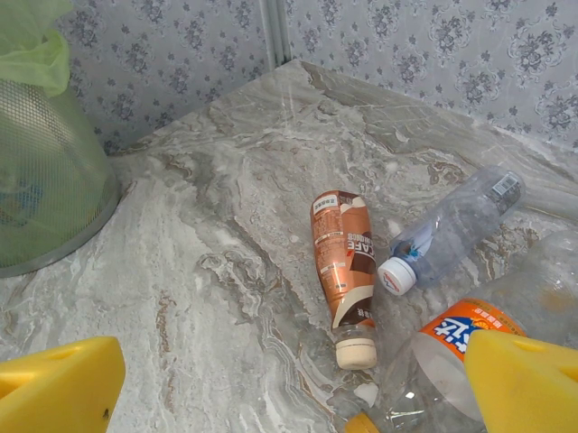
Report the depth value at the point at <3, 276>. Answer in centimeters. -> 41.0cm
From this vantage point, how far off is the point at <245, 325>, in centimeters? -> 33.7cm
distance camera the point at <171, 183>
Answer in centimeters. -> 50.0cm
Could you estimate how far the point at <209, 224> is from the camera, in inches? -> 17.2in
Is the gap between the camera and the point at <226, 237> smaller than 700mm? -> yes
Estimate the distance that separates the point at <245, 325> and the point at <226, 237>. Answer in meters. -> 0.117m
